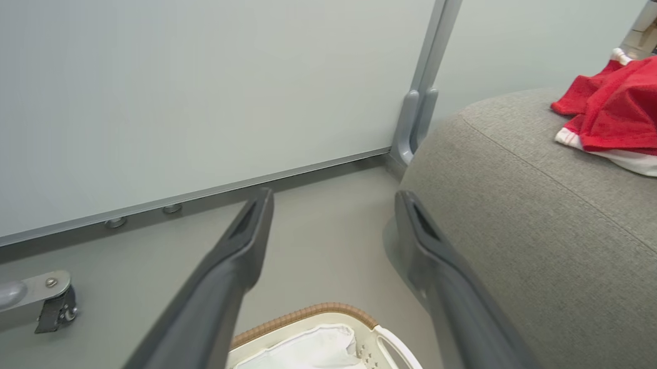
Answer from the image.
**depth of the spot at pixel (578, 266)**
About 12.3 inches

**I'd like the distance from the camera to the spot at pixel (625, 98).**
About 12.4 inches

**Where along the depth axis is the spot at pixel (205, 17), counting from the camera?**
About 16.7 inches

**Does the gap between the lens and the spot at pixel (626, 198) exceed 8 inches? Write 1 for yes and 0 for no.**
1

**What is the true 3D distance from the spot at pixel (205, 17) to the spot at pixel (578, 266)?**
About 21.7 inches

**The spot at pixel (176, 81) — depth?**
About 18.0 inches

